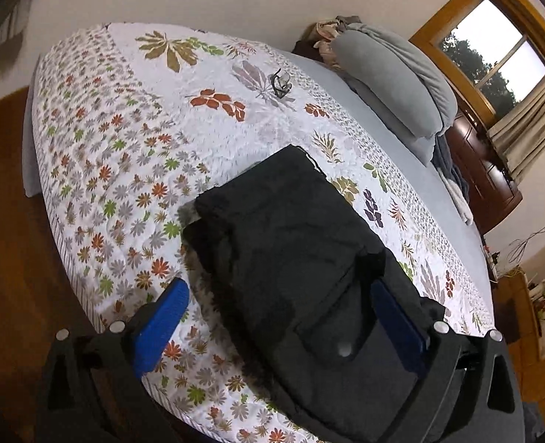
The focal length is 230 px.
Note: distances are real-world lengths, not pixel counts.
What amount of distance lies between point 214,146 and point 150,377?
0.217m

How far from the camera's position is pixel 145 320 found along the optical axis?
0.070 metres

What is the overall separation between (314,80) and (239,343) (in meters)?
0.806

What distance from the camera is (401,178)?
2.068ft

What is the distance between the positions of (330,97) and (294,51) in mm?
1343

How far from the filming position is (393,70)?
2.598 feet

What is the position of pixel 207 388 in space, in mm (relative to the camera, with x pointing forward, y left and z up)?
(125, 48, -118)

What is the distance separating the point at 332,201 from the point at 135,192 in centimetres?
17.8

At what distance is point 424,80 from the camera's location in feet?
2.521

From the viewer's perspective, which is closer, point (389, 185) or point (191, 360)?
point (191, 360)

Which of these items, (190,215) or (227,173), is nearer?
(190,215)

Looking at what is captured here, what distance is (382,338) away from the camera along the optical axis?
0.152 metres

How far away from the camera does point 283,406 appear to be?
0.121m

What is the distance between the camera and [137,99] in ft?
0.644

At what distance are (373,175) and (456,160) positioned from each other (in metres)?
1.563

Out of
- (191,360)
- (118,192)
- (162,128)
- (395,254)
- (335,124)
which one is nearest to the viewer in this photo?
(191,360)

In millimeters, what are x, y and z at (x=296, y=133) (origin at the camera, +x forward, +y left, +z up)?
(366, -41, 150)

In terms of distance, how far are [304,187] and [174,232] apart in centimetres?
11.8

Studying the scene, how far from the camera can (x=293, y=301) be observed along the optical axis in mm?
145

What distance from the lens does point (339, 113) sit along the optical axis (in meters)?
0.600

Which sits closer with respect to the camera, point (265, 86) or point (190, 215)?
point (190, 215)

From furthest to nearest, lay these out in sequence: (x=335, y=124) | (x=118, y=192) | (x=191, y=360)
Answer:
(x=335, y=124) > (x=118, y=192) > (x=191, y=360)

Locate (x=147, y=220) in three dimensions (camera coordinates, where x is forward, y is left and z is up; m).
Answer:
(0.156, 0.096, 0.000)
